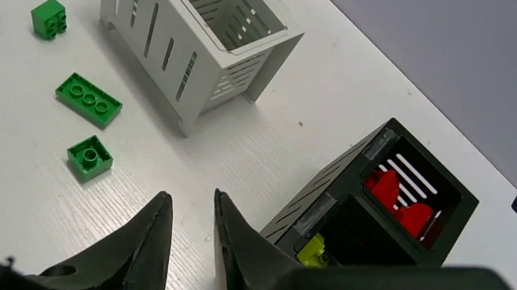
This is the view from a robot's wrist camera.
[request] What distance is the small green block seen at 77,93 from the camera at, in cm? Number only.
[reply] 41.5
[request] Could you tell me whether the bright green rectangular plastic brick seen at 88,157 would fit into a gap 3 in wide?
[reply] yes
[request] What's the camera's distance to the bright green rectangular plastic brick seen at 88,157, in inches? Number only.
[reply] 15.2
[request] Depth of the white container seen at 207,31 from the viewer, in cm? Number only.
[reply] 33.6
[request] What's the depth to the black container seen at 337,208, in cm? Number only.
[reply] 29.7
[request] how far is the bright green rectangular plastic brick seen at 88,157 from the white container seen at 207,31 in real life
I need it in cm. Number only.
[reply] 17.0
